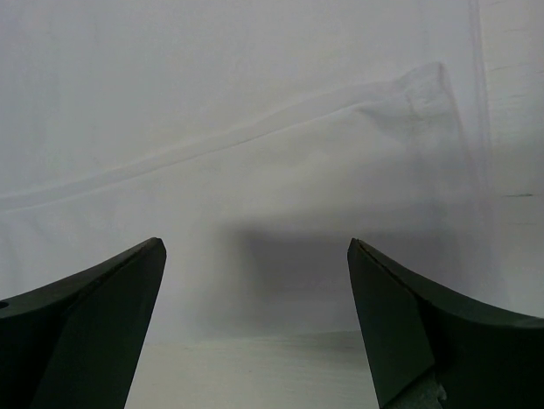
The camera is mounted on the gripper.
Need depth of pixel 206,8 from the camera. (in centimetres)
The camera is 19.2 cm from pixel 206,8.
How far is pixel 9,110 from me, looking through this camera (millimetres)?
I'd estimate 242 mm.
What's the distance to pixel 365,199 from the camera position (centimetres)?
Close to 18.3 cm.
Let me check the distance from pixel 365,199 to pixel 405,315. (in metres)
My estimate is 0.101 m.
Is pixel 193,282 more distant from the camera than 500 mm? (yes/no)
No.
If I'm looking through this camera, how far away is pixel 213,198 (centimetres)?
20.7 cm or so.
